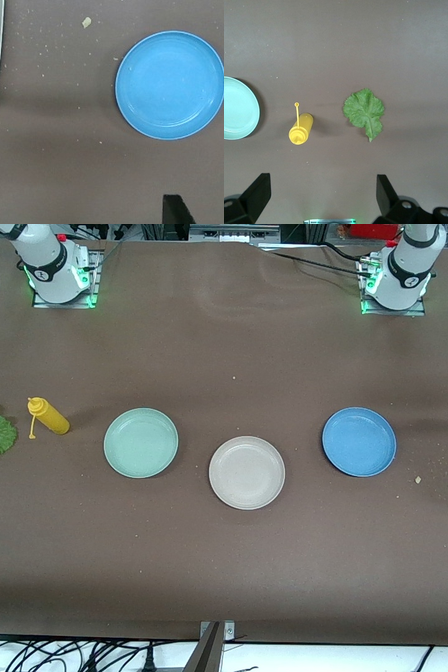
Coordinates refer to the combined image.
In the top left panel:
true width of the blue plate at [170, 84]	0.20 meters
